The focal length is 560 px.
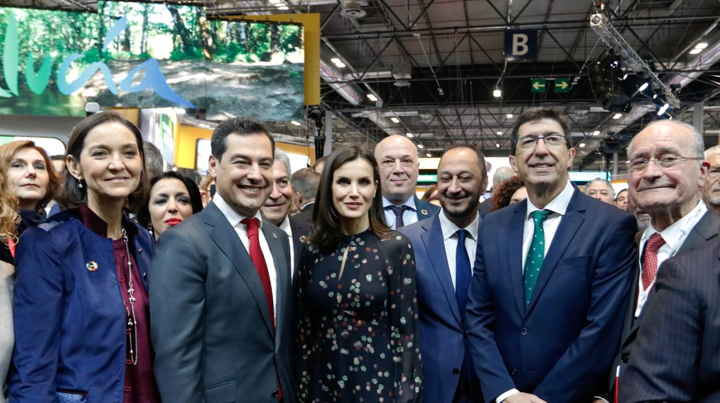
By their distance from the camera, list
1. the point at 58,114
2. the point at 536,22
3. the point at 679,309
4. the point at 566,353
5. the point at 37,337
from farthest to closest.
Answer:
the point at 536,22 > the point at 58,114 > the point at 566,353 > the point at 37,337 > the point at 679,309

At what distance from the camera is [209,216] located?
7.00 ft

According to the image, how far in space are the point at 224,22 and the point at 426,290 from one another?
711 centimetres

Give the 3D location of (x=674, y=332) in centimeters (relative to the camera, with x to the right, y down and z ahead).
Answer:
(85, 35, 151)

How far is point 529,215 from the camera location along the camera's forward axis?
8.16 feet

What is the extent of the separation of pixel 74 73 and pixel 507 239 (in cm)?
786

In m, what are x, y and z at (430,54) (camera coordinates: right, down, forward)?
(1.94, -4.04, 15.47)

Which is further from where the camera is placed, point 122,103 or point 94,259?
point 122,103

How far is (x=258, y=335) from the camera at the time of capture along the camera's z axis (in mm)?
2055

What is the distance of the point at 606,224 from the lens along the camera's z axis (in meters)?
2.27

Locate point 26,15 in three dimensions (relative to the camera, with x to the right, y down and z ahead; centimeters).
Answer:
(-479, -267, 808)

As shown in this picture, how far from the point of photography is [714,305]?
4.83ft

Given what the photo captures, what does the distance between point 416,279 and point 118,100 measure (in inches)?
279

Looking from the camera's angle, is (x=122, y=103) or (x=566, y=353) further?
(x=122, y=103)

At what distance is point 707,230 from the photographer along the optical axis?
202 centimetres

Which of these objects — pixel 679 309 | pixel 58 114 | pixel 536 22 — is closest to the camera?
pixel 679 309

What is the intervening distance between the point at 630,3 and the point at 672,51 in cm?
363

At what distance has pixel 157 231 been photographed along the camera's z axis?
3.18 m

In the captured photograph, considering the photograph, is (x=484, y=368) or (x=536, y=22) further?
(x=536, y=22)

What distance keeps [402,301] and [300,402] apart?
60 cm

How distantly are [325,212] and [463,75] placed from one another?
1479cm

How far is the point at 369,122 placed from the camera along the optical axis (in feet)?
75.9

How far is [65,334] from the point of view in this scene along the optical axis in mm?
1845
